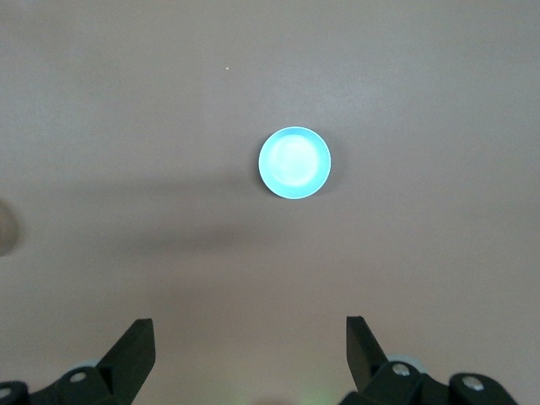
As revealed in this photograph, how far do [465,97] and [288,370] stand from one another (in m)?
0.625

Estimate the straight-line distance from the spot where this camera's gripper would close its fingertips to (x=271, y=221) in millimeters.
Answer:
449

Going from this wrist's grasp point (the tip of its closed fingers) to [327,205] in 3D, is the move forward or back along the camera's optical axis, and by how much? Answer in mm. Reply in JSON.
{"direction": "forward", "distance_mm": 441}

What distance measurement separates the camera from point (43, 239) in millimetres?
620

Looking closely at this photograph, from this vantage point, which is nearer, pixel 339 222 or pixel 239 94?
pixel 239 94

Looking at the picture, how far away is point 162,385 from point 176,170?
0.462 m

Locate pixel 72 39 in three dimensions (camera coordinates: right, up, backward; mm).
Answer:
(-335, 277, -544)

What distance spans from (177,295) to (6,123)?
43.7cm

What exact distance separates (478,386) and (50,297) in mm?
760

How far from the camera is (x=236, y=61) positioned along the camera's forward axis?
0.552m

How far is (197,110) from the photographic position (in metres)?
0.569

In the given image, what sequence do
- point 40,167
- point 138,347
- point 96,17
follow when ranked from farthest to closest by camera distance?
point 40,167 > point 96,17 > point 138,347

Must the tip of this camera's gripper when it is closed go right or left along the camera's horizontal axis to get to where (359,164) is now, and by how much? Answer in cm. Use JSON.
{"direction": "right", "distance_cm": 16.8}

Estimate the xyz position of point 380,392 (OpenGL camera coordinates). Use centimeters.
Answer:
(3.1, -5.4, -9.3)

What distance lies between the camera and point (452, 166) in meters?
0.588

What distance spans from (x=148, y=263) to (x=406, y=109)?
55.5 centimetres

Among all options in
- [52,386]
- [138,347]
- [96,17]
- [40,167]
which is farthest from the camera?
[40,167]

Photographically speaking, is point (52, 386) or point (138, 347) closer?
point (52, 386)

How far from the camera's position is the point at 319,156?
0.574m

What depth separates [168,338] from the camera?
2.184 feet

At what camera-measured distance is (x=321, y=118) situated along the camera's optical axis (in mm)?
572

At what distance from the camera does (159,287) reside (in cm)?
64.1

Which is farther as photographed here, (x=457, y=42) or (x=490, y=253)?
(x=490, y=253)

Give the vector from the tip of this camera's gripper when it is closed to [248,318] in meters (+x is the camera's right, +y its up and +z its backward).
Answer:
(-0.037, -0.171, -0.491)

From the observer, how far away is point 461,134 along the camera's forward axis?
57.6 centimetres

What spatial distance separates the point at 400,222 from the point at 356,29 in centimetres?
34.7

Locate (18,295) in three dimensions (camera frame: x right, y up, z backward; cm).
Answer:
(-50.5, -18.3, -64.5)
